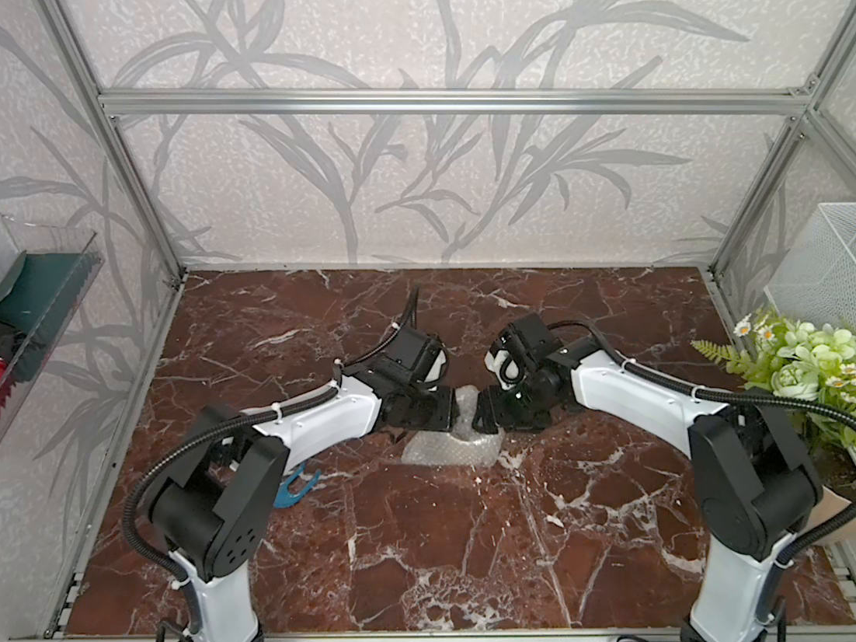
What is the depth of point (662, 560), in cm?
84.8
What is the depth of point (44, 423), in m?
0.864
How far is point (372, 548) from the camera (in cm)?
86.0
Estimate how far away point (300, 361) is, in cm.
107.7
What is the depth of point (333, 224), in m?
1.192
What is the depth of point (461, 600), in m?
0.815
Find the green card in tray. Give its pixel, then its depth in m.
(57, 284), 0.700 m
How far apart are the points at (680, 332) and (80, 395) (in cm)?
109.5
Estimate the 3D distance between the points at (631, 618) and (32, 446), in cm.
89.7
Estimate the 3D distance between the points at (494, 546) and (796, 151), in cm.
86.0
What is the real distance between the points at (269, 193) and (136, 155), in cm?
24.2
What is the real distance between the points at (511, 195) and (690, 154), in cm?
33.9
